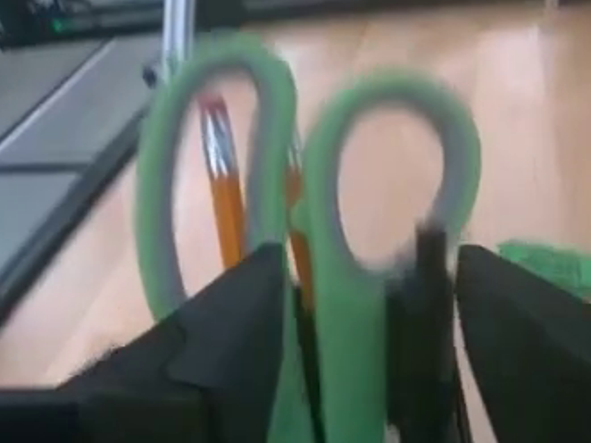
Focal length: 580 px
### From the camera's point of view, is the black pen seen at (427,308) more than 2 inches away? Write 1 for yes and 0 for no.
1

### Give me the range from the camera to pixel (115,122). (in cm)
220.2 centimeters.

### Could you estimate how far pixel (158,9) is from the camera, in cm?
59.4 centimeters.

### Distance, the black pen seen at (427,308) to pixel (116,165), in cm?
34.6 centimeters.

